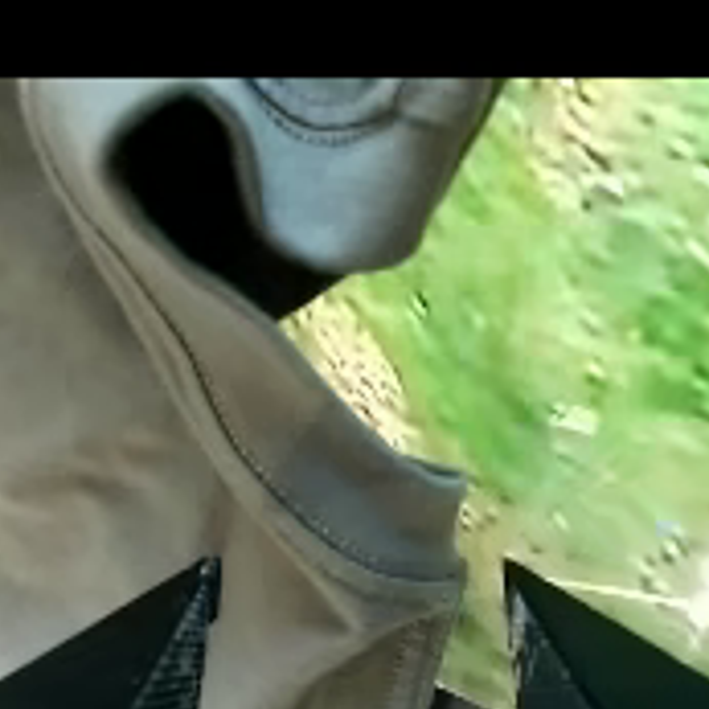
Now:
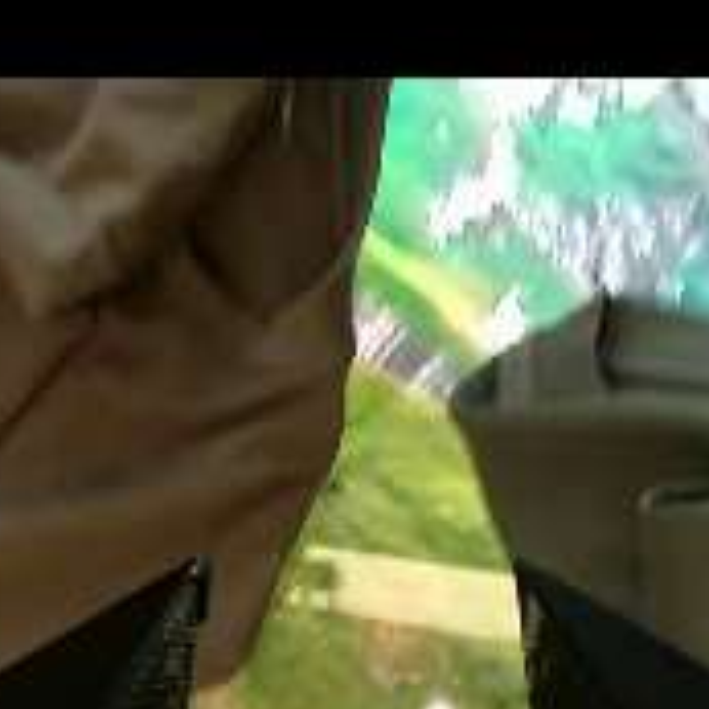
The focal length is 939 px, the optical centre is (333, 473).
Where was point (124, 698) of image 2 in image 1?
on the gripper
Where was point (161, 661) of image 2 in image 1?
on the gripper
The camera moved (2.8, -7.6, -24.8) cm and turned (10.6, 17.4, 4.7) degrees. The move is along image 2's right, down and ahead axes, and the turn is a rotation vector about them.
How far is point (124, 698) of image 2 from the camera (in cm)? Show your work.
Same point in image 1: it moves with the camera, so can't triangulate
Estimated depth ≈ 12.3 cm
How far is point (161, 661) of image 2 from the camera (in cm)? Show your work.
Same point in image 1: it moves with the camera, so can't triangulate
Estimated depth ≈ 13.8 cm
